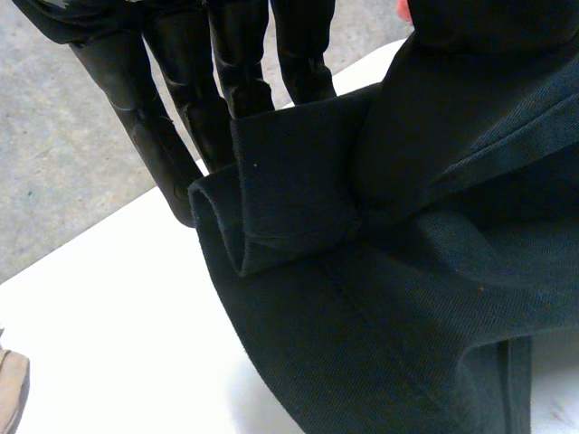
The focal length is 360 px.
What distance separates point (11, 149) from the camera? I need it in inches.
approx. 21.6 inches
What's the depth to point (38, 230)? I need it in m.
approx. 0.592 metres
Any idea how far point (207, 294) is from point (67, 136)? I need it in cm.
approx. 44.9 centimetres
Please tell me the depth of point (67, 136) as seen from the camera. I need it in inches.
approx. 23.0 inches
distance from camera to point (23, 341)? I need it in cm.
approx. 37.6 centimetres
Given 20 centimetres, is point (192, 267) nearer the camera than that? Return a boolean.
false
